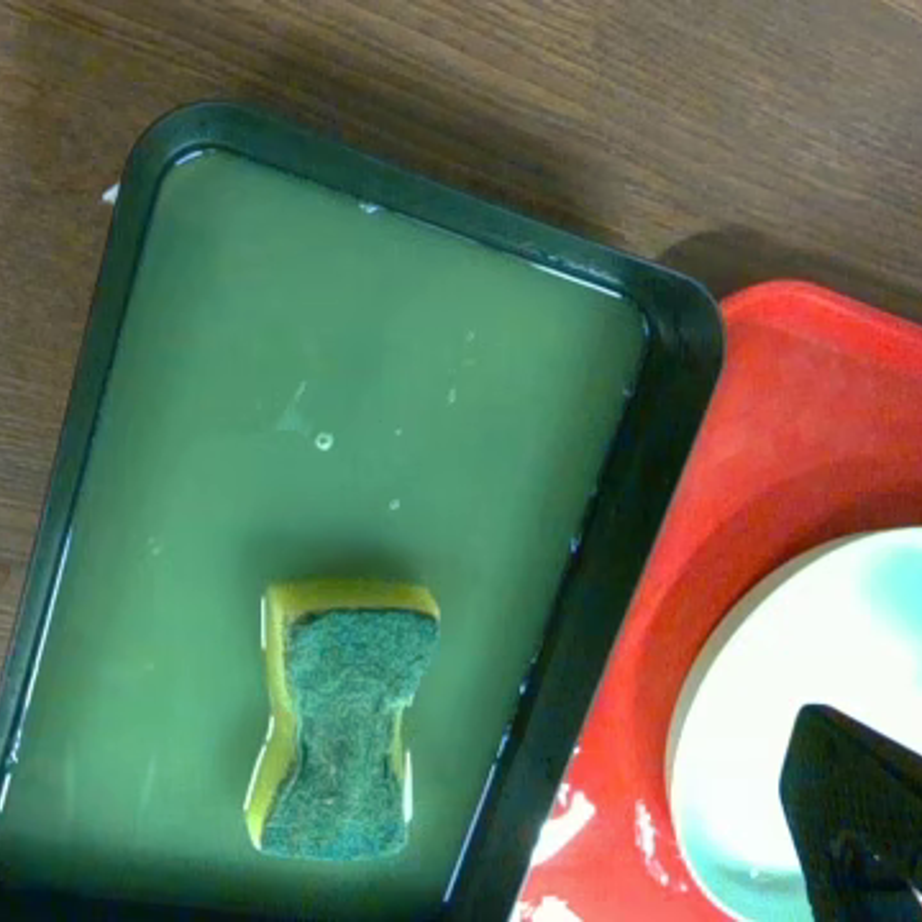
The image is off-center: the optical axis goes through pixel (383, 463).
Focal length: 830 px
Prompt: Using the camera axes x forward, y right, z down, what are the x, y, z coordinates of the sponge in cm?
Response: 26.7, -0.9, 5.3

